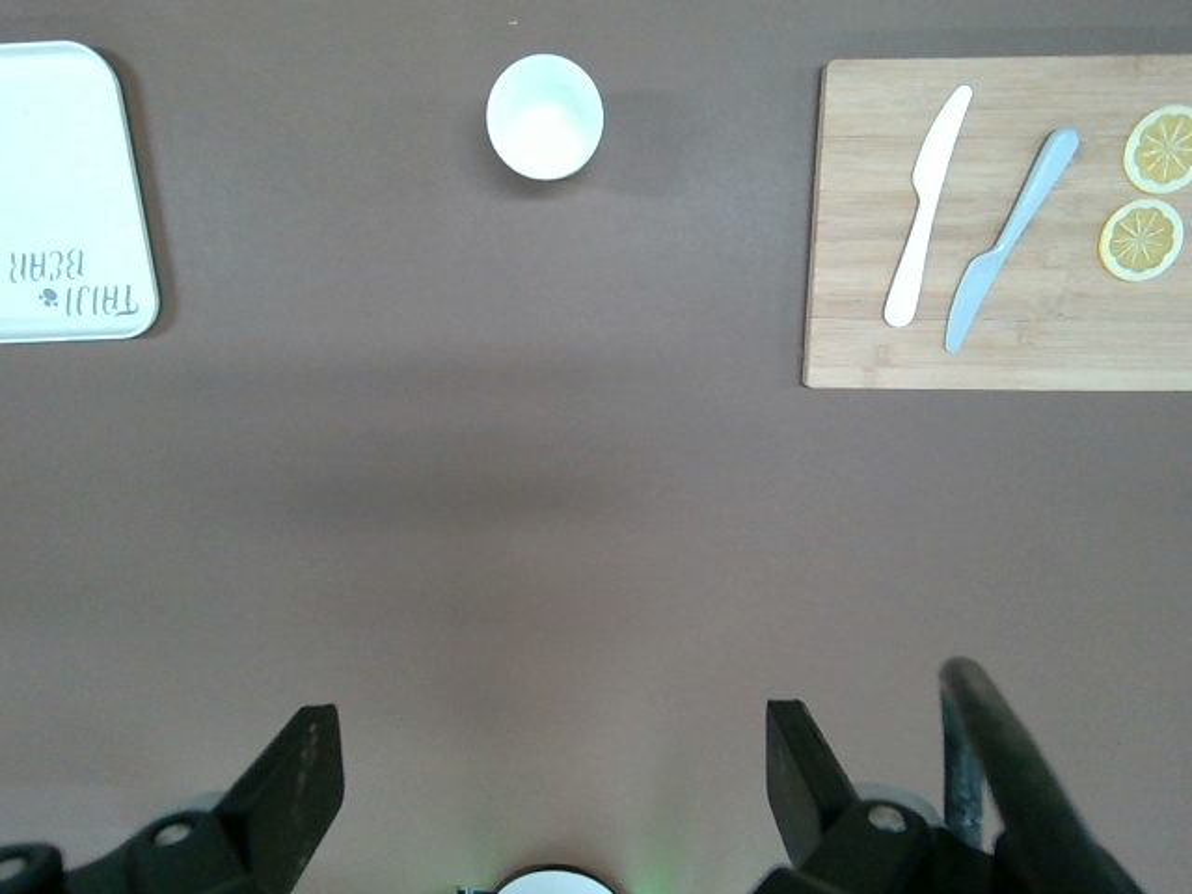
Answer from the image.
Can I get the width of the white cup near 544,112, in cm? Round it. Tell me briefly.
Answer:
The width across the white cup near 544,112 works out to 8 centimeters.
